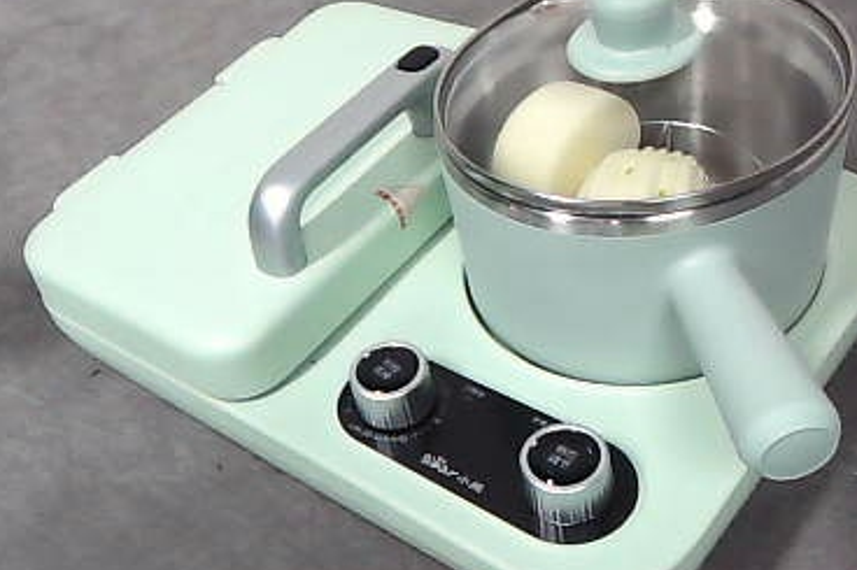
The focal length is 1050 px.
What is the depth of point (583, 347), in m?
0.412
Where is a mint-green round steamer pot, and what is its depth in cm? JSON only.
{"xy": [678, 287], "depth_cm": 36.9}
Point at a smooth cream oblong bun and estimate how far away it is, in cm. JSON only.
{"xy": [555, 136], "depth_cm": 42.4}
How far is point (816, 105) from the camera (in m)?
0.395
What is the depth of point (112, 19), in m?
0.843
